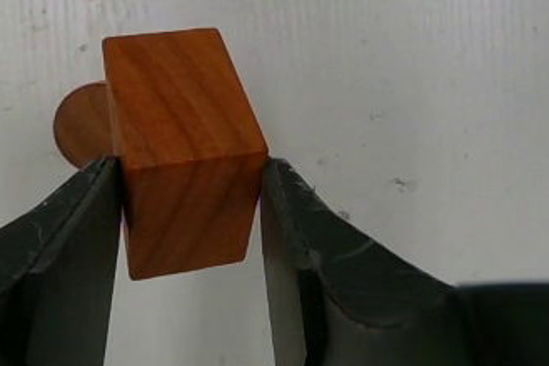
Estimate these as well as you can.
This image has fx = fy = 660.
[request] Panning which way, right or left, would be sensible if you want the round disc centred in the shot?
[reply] left
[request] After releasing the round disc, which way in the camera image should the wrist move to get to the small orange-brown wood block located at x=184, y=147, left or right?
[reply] right
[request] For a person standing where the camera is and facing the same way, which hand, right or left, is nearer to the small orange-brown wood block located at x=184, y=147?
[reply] left
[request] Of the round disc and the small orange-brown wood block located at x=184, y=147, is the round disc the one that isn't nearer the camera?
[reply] yes
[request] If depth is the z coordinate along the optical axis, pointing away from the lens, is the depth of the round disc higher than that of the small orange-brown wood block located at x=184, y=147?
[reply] yes
